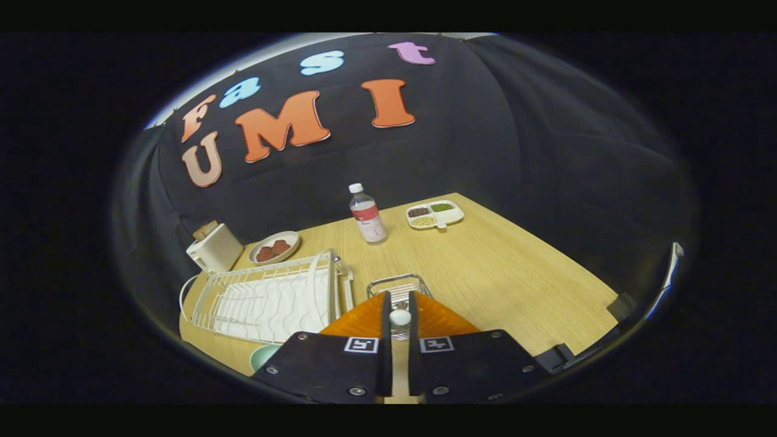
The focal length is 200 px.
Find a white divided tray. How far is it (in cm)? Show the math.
Position in the image: (449, 216)
Edges: (407, 220), (462, 210)
Span in pixels = √((462 - 407)² + (220 - 210)²) = 56 px
Physical span ≈ 16.5 cm
Depth = focal length · physical span / span in pixels = 200 · 16.5 / 56 = 58.9 cm
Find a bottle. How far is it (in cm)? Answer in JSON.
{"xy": [362, 205], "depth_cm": 45.2}
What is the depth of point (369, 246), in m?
0.513
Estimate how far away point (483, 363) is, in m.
0.052
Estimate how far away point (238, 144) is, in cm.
50.3
